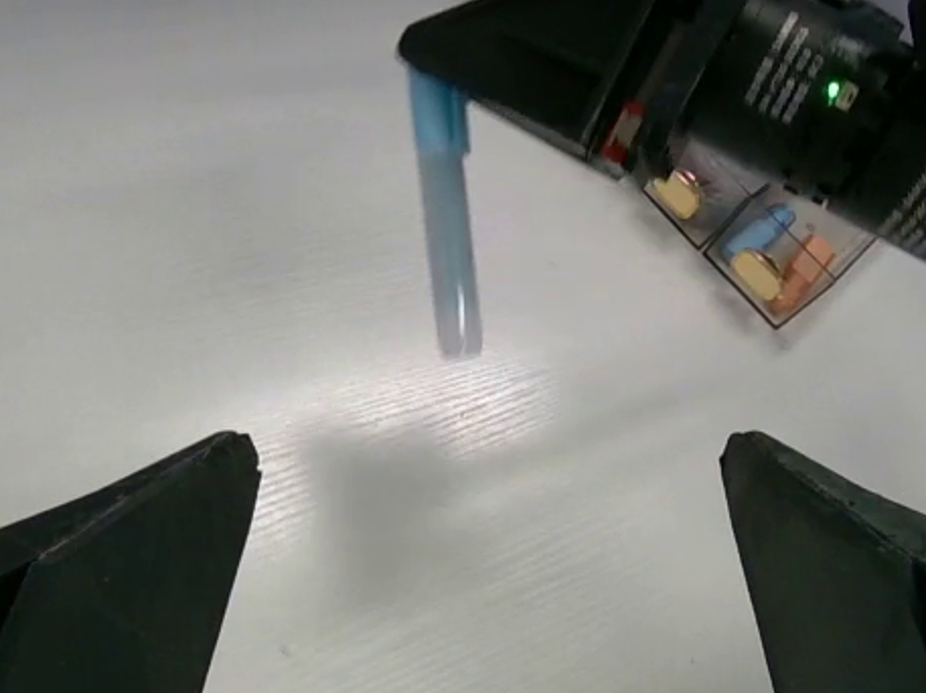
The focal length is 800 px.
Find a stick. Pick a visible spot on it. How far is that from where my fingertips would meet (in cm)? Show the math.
Where the fingertips would meet: at (487, 446), depth ≈ 14.9 cm
Stick: at (446, 227), depth ≈ 28.3 cm
Ahead = object depth - fingertip depth = 28.3 - 14.9 = 13.4 cm
Right of the fingertips ≈ -2.0 cm
Down from the fingertips ≈ -6.3 cm
Distance = √(ahead² + right² + down²) = √(13.4² + (-2.0)² + (-6.3)²) = 14.9 cm
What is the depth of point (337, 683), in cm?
36.3
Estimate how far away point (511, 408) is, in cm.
46.2
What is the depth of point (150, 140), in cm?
46.4
